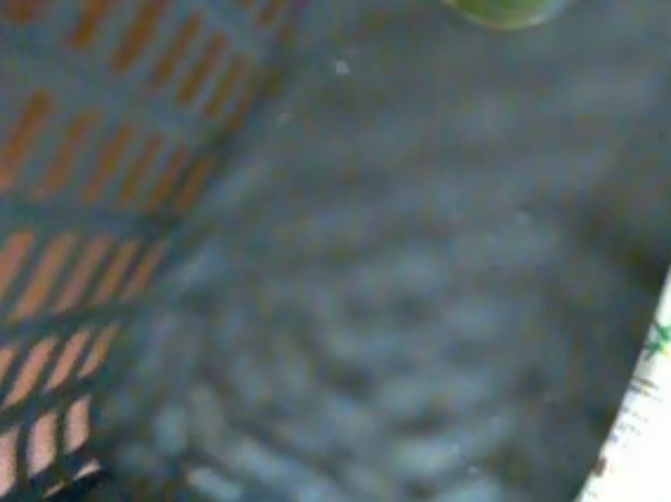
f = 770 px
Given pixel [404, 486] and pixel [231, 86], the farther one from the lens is pixel [404, 486].
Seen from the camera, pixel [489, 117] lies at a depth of 31.1 centimeters.
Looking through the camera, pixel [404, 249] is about 31.7 centimeters away.
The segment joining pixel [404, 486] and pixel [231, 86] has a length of 17.3 centimeters.
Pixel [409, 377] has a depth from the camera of 31.9 centimeters.
